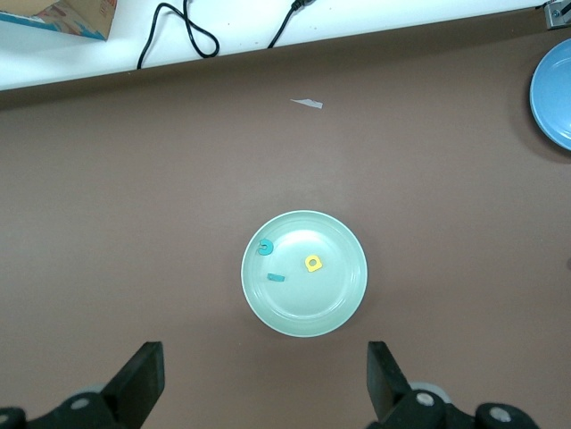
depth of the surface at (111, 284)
approximately 58.1 cm
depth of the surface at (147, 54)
approximately 60.7 cm
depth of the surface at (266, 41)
approximately 59.8 cm
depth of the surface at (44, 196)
approximately 59.5 cm
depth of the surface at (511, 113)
approximately 57.1 cm
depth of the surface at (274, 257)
approximately 56.5 cm
